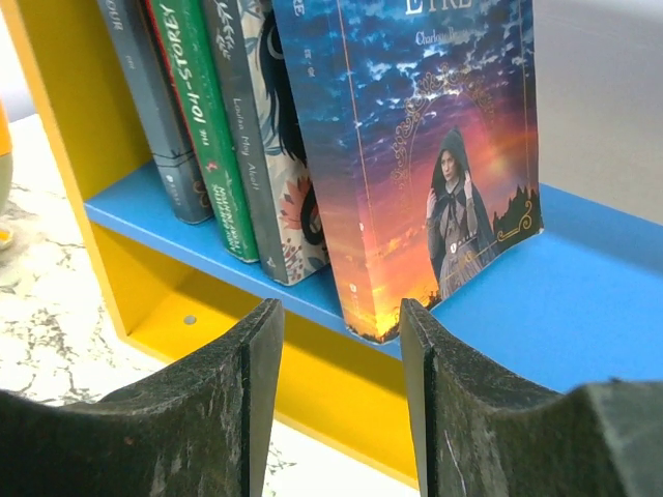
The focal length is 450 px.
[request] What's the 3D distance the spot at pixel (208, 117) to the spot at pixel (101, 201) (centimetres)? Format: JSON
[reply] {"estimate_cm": 11.2}
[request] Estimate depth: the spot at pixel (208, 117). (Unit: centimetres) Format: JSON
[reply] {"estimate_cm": 20.2}
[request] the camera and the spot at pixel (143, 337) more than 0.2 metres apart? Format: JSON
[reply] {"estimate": true}
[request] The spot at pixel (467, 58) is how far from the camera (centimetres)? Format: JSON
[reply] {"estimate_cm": 21.0}
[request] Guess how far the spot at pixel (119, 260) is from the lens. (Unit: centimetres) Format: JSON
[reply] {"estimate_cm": 31.8}
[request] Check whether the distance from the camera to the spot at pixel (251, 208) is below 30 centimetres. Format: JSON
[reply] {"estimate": true}
